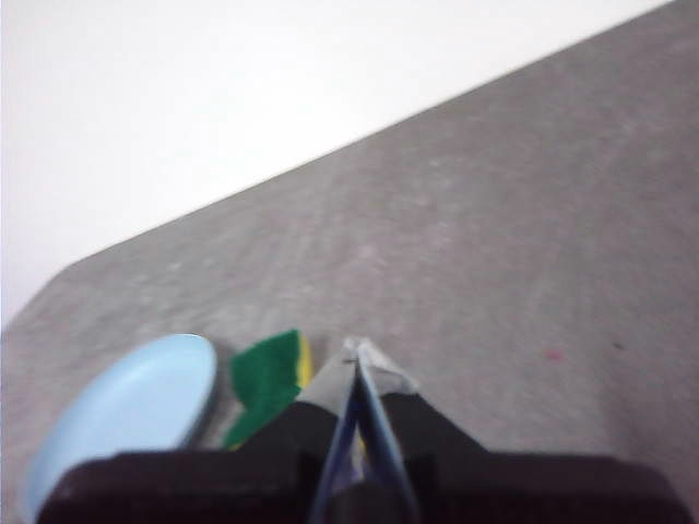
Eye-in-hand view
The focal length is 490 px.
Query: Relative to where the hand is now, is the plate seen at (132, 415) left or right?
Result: Left.
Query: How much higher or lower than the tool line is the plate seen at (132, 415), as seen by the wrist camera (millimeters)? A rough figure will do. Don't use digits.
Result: Down: two hundred thirty-nine millimetres.
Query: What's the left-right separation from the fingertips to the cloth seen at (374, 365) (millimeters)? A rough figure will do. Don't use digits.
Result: Right: four millimetres.
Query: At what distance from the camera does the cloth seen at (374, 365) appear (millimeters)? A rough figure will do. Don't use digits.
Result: One hundred fifteen millimetres.
